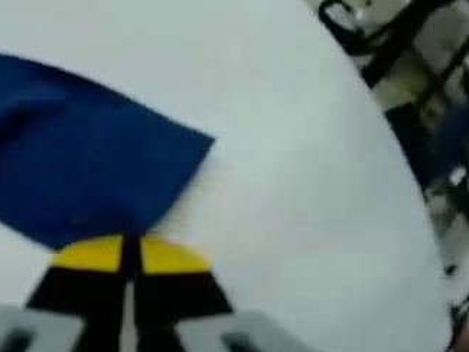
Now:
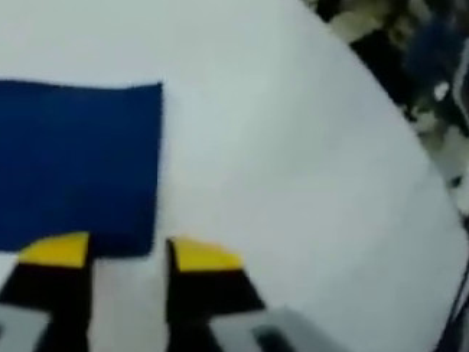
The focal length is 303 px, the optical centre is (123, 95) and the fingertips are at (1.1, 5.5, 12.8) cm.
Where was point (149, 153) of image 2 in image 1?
[174, 177]
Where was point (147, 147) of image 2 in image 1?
[174, 172]
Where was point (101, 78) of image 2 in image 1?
[141, 93]
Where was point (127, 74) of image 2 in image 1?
[165, 96]
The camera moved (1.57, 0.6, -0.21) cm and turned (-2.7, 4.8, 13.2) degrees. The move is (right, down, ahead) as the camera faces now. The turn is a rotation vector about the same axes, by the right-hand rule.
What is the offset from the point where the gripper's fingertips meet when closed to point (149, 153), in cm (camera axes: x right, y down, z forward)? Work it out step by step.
In image 1: (174, 177)
Lens distortion: too large to triangulate
Depth by eye ≈ 14.6 cm
Right of the camera = (x − centre x) × depth ÷ focal length = (149 − 123) × 14.6 ÷ 303 = 1.3 cm
Down from the camera = (y − centre y) × depth ÷ focal length = (153 − 95) × 14.6 ÷ 303 = 2.8 cm
Offset = (right, down, depth) − fingertips = (1.3, 2.8, 14.6) − (1.1, 5.5, 12.8) = (0.2, -2.7, 1.8) cm
Would the fingertips close on that exact spot? no
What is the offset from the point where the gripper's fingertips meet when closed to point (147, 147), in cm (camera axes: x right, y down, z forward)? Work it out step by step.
In image 1: (174, 172)
Lens distortion: too large to triangulate
Depth by eye ≈ 14.8 cm
Right of the camera = (x − centre x) × depth ÷ focal length = (147 − 123) × 14.8 ÷ 303 = 1.2 cm
Down from the camera = (y − centre y) × depth ÷ focal length = (147 − 95) × 14.8 ÷ 303 = 2.5 cm
Offset = (right, down, depth) − fingertips = (1.2, 2.5, 14.8) − (1.1, 5.5, 12.8) = (0.1, -3.0, 2.0) cm
Would the fingertips close on that exact spot? no
